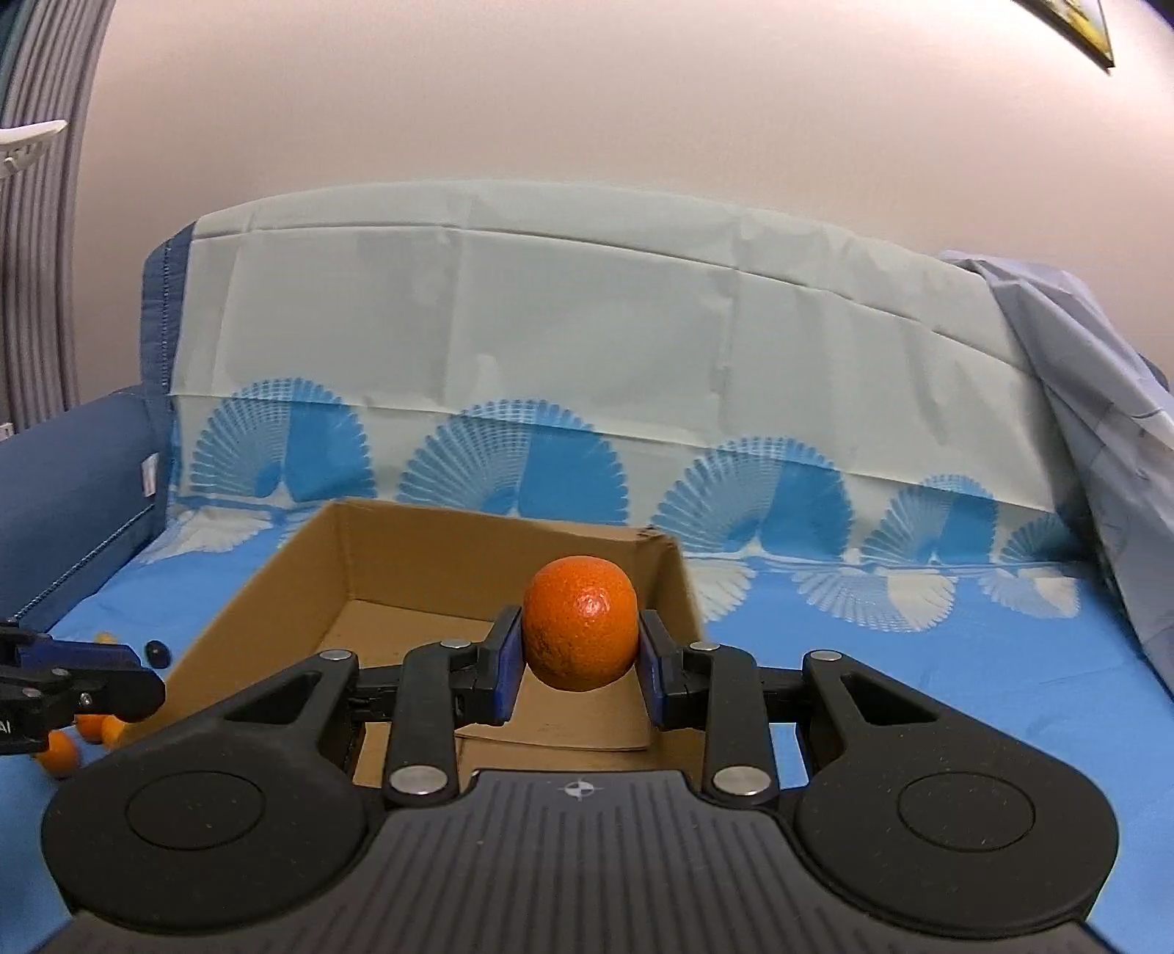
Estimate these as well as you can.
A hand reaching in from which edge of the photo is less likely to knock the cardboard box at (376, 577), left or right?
right
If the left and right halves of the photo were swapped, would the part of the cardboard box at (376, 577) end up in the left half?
no
